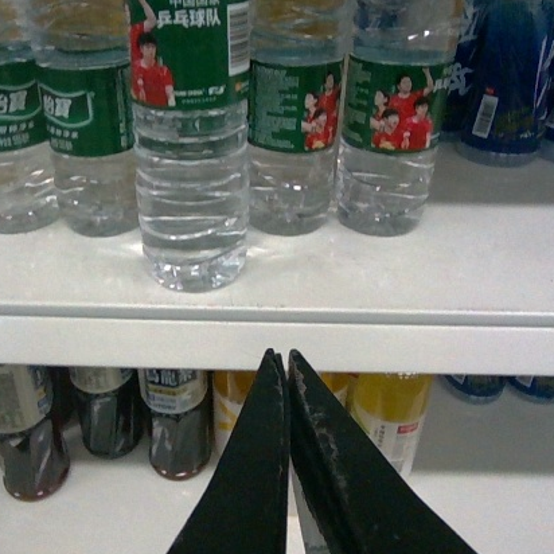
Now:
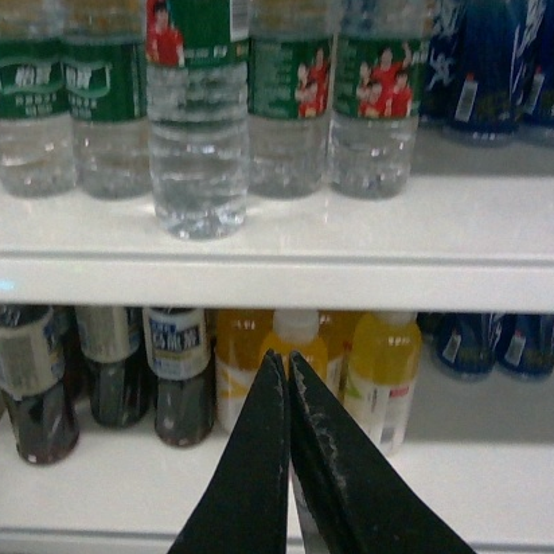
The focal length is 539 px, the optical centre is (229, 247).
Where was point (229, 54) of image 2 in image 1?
[227, 91]
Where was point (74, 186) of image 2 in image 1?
[56, 218]
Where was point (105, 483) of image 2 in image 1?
[97, 520]
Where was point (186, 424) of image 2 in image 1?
[182, 456]
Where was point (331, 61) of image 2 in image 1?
[342, 85]
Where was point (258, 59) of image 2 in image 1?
[260, 85]
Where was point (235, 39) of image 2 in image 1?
[234, 74]
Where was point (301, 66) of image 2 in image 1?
[309, 95]
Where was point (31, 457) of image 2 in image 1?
[17, 494]
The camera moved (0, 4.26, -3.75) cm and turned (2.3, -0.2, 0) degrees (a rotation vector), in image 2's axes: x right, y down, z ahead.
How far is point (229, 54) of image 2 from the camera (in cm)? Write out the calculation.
Match in image 1: (227, 91)
Lens distortion: small
Without the rotation = (227, 91) rotated by (-2.3, 0.2, 0) degrees = (229, 114)
Shift in y = 114 - 54 = 60 px
Pixels from centre = 114 - 247 = -133 px
Depth = (focal length * move down - pixels from centre * move ahead) / shift = (539 * 4.26 - (-133) * (-3.75)) / 60 = (2296.14 - 498.75) / 60 = 1797.39 / 60 = 30.0 cm
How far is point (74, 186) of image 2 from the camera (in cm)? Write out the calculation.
Match in image 1: (56, 218)
Lens distortion: small
Without the rotation = (56, 218) rotated by (-2.3, 0.2, 0) degrees = (58, 240)
Shift in y = 240 - 186 = 54 px
Pixels from centre = 240 - 247 = -7 px
Depth = (focal length * move down - pixels from centre * move ahead) / shift = (539 * 4.26 - (-7) * (-3.75)) / 54 = (2296.14 - 26.25) / 54 = 2269.89 / 54 = 42.0 cm
